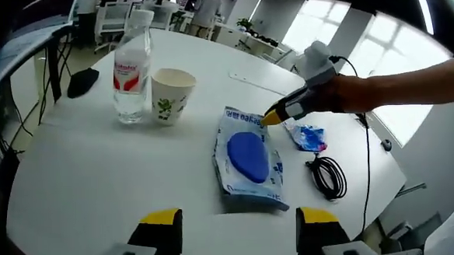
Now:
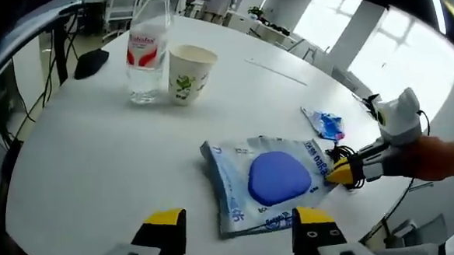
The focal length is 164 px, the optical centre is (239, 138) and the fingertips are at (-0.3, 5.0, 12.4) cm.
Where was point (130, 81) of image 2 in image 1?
[118, 103]
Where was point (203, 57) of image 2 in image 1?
[182, 81]
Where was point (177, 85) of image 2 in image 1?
[159, 107]
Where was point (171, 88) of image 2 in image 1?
[154, 109]
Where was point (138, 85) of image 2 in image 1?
[124, 107]
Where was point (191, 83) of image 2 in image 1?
[171, 105]
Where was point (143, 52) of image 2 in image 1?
[127, 78]
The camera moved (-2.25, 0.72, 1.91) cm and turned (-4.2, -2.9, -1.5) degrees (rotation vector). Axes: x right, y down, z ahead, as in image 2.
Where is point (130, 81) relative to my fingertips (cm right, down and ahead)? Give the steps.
Same point in image 1: (118, 103)
Lens distortion: too large to triangulate
Depth by eye ≈ 18.3 cm
Right of the camera ≈ -15.3 cm
Down from the camera ≈ -8.0 cm
Offset = (right, down, depth) − fingertips = (-15.3, -8.0, 18.3) − (-0.3, 5.0, 12.4) = (-15.0, -13.0, 5.9) cm
Between the fingers? no
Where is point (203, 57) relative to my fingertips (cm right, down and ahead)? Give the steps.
Same point in image 1: (182, 81)
Lens distortion: too large to triangulate
Depth by eye ≈ 23.0 cm
Right of the camera ≈ -5.7 cm
Down from the camera ≈ -12.7 cm
Offset = (right, down, depth) − fingertips = (-5.7, -12.7, 23.0) − (-0.3, 5.0, 12.4) = (-5.4, -17.7, 10.6) cm
Between the fingers? no
